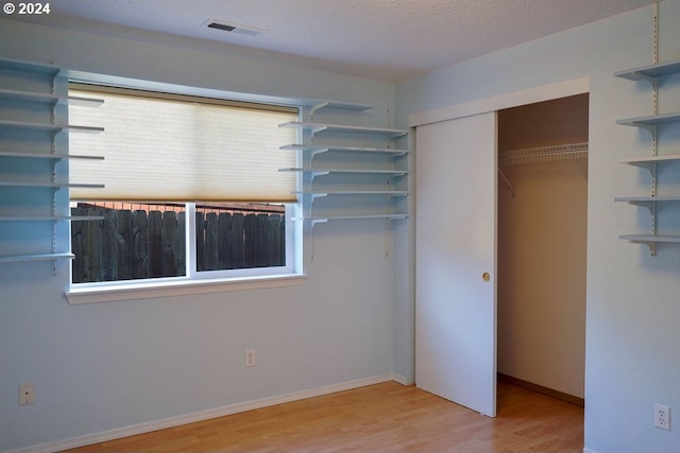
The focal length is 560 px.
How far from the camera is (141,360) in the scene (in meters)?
3.53

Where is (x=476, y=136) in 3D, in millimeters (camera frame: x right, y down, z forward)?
(945, -625, 3887)

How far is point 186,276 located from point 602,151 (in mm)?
2711

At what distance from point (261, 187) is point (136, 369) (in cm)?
148

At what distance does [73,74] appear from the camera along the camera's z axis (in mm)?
3270

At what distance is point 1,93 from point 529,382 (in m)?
4.06

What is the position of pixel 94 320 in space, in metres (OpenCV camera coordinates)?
(-1.47, 0.57, 3.37)

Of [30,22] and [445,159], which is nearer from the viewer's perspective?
[30,22]

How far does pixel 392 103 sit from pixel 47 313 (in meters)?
2.93

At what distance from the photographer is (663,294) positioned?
2805 mm

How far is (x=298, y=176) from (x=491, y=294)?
1.63 meters

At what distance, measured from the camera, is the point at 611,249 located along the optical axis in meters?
3.02

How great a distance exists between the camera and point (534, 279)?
14.4 ft

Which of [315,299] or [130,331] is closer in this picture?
[130,331]

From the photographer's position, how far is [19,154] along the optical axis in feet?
9.53

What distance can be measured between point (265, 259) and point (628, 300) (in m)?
2.43

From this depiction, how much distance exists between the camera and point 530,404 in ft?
13.4

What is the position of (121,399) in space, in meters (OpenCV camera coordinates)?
(-1.35, 1.07, 3.46)

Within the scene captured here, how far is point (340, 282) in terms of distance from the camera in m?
4.37

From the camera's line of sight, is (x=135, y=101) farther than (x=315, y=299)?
No

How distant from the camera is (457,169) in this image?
4.04 meters
